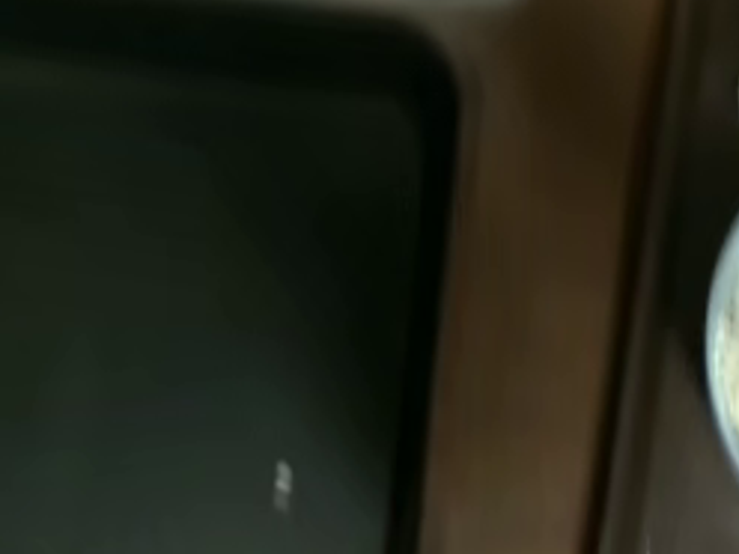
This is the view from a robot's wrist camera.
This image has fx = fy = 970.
### What's the camera's distance to point (606, 227)? Answer in a sentence.
That's 28.5 centimeters.

### Camera-to-point (210, 412) range? Answer in a sentence.
The camera is 28.2 centimeters from point (210, 412).

### How much distance separates the camera from point (454, 49)? Tell me briefly.
About 30.1 centimeters.

